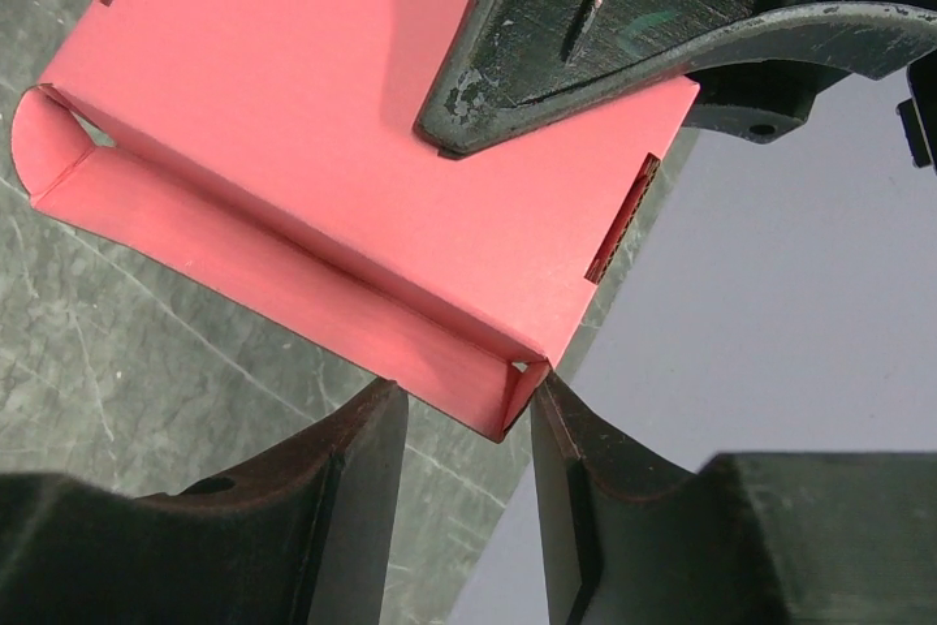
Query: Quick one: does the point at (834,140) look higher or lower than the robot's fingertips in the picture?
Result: The point at (834,140) is higher in the picture.
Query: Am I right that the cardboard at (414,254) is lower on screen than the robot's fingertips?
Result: No.
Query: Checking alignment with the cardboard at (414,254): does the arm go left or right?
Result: Should be left.
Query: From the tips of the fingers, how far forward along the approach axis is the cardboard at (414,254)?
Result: Something like 0.9 cm.
